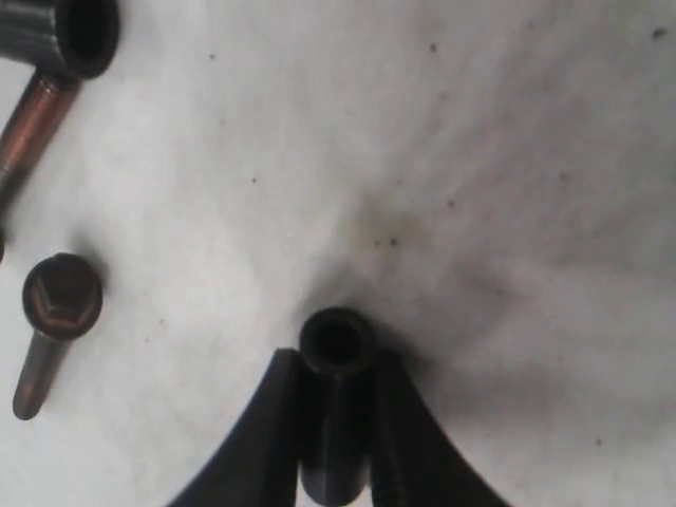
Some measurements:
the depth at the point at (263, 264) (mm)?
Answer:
Approx. 117 millimetres.
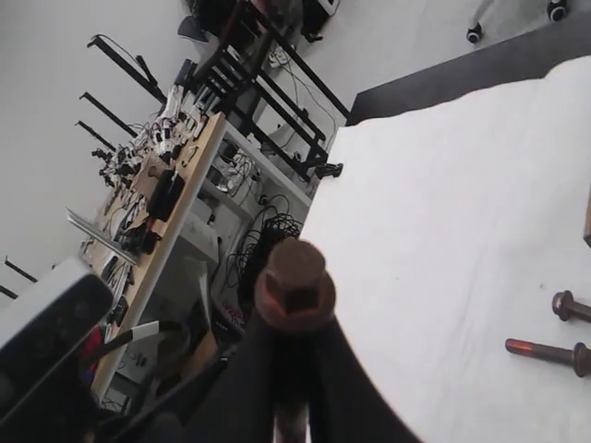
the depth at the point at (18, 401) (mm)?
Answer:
Approx. 169 millimetres.
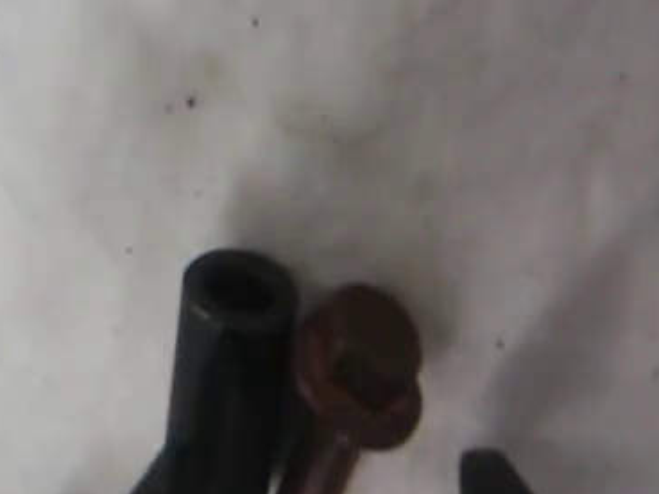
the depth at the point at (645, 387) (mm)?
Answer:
Approx. 112 millimetres.
